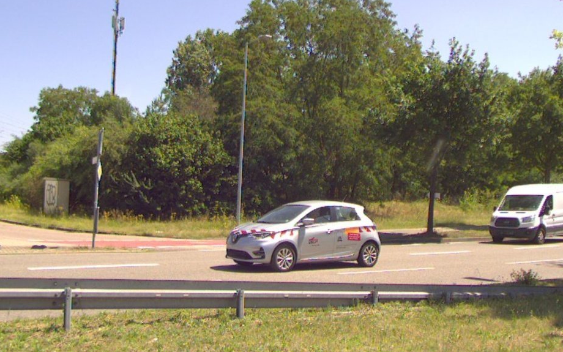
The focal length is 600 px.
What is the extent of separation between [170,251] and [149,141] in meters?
16.1

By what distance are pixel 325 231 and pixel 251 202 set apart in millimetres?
19455

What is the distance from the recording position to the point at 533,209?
26151 mm

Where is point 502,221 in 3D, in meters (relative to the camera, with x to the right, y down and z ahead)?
(9.34, 1.87, 26.59)

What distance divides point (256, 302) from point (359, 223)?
26.2ft

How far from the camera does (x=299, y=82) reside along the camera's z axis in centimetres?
3913

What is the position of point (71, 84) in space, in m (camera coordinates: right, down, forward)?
(-17.41, -7.26, 48.97)

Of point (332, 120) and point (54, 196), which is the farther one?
point (332, 120)

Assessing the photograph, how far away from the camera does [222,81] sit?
34117 millimetres

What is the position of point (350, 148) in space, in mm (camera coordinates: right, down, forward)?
(4135, -1612, 37565)

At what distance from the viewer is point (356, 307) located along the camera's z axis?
7716 mm

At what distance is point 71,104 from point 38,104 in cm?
527

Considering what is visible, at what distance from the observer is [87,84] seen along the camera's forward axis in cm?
5098

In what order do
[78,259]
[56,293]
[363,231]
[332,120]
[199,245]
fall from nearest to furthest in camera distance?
[56,293] → [78,259] → [363,231] → [199,245] → [332,120]

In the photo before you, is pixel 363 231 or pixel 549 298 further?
pixel 363 231

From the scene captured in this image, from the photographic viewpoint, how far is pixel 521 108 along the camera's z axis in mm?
33396

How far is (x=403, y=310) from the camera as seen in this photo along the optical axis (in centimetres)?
759

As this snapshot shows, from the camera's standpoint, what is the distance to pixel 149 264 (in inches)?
528

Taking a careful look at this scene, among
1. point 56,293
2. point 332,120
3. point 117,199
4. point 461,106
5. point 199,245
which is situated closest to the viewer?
point 56,293

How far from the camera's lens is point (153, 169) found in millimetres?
30582

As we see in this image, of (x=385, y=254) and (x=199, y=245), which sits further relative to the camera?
(x=199, y=245)

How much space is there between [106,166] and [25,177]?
37.9 feet

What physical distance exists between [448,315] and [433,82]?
1949cm
